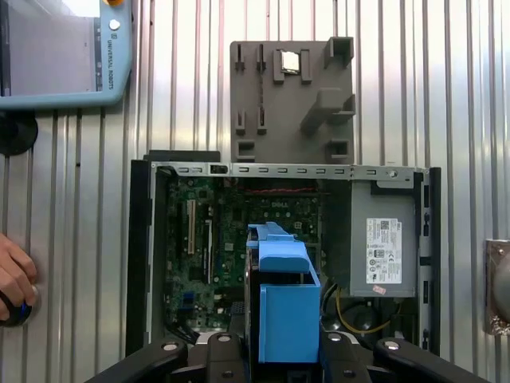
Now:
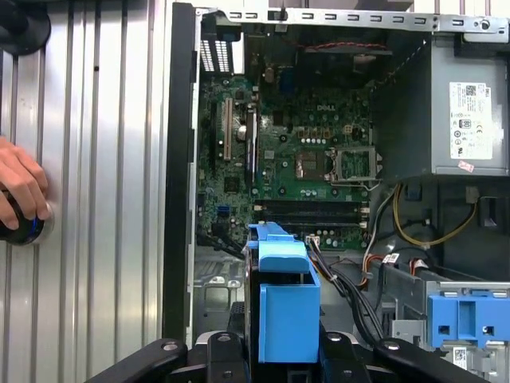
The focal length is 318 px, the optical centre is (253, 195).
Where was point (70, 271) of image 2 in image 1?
[55, 347]
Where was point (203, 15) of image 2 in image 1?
[157, 167]
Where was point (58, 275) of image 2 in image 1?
[45, 350]
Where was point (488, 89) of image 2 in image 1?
[399, 224]
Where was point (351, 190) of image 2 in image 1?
hidden
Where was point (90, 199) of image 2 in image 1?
[73, 283]
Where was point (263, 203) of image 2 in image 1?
[223, 290]
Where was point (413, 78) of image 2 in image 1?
[342, 203]
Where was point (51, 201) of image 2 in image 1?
[38, 284]
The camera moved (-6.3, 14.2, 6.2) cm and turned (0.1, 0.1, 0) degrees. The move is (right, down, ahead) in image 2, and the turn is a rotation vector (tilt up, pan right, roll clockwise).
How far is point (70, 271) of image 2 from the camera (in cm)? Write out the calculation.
In image 1: (55, 347)
Lens distortion: small
With the camera's turn undone = (55, 347) rotated by (-0.1, -0.1, 0) degrees = (54, 348)
Disparity in y = 348 - 271 = 77 px
Pixels from centre = 348 - 195 = 153 px
Depth = (focal length * move down - pixels from centre * move ahead) / disparity = (318 * 14.2 - 153 * 6.2) / 77 = (4515.6 - 948.6) / 77 = 3567 / 77 = 46.3 cm
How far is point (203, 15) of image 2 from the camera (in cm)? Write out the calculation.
In image 1: (157, 167)
Lens distortion: small
With the camera's turn undone = (157, 167) rotated by (-0.1, -0.1, 0) degrees = (156, 168)
Disparity in y = 168 - 15 = 153 px
Pixels from centre = 168 - 195 = -27 px
Depth = (focal length * move down - pixels from centre * move ahead) / disparity = (318 * 14.2 - (-27) * 6.2) / 153 = (4515.6 - (-167.4)) / 153 = 4683 / 153 = 30.6 cm
